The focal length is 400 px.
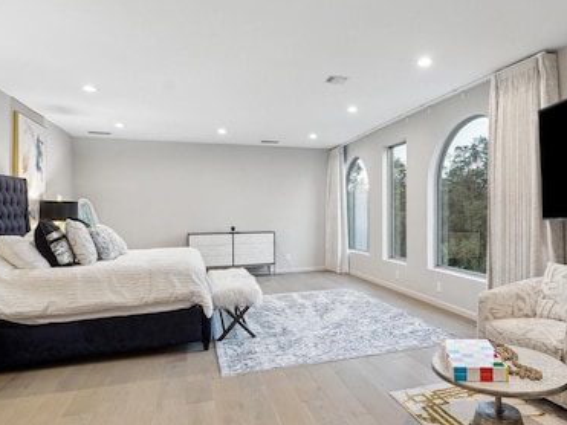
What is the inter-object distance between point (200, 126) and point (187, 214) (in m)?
2.01

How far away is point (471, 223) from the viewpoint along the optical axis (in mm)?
4241

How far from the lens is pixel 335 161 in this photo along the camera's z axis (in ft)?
25.0

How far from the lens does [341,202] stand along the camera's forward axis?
7.45m

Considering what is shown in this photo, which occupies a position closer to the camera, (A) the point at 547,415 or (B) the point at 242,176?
(A) the point at 547,415

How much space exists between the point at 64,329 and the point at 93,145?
4671 mm

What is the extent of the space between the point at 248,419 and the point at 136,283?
1598mm

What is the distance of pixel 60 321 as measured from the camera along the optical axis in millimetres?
3332

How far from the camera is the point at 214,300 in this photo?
146 inches

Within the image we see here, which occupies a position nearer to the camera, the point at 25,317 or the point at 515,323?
the point at 515,323

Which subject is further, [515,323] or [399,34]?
[399,34]

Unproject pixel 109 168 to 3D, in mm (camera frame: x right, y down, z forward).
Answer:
(-2872, -728, 7358)

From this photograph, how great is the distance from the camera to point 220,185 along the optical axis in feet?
25.2

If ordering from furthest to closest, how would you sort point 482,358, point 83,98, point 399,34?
point 83,98
point 399,34
point 482,358

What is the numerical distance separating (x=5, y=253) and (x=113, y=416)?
5.60ft

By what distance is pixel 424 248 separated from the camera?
194 inches

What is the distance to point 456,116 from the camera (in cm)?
428

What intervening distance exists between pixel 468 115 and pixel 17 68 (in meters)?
4.33

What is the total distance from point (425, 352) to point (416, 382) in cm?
62

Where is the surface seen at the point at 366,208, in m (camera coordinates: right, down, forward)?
(1.50, -0.06, 6.84)

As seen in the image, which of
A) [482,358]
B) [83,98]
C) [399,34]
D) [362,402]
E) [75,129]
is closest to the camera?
[482,358]

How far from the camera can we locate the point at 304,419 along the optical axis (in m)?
2.25

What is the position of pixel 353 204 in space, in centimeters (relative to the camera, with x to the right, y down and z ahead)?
(138, -15, 737)
